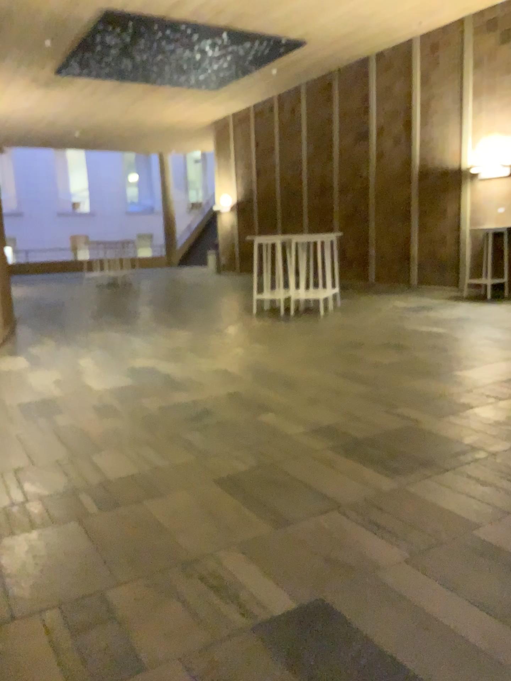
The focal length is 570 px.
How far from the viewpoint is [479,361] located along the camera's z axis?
4.84 metres

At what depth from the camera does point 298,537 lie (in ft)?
7.52

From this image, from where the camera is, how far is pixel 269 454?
317cm

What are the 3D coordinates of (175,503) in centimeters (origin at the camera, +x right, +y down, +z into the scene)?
(-36, 78, 263)

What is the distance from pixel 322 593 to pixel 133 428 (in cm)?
207

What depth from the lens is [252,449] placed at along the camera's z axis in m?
3.27

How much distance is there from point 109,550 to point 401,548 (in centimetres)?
114

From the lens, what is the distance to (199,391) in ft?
14.8

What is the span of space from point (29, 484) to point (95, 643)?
135cm

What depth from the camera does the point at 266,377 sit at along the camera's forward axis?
4777 millimetres

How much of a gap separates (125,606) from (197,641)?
1.02 ft

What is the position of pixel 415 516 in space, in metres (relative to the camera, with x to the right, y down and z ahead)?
(0.68, 0.78, 2.43)

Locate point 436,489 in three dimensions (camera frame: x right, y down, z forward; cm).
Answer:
(85, 73, 267)

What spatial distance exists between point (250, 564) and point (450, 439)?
164 centimetres

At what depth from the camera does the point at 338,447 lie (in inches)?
127

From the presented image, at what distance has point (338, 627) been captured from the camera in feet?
5.72

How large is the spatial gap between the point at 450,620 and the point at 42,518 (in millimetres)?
1714

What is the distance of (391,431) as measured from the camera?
3.44m
